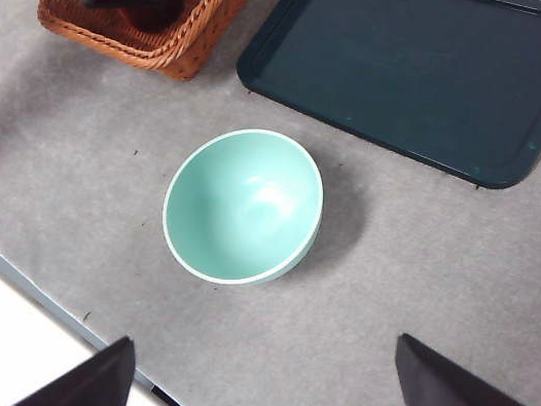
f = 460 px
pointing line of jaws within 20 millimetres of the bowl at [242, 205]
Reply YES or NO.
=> NO.
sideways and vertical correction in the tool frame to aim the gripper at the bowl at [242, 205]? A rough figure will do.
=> Left by 20 millimetres / down by 41 millimetres.
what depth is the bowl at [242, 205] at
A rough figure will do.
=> 387 millimetres.
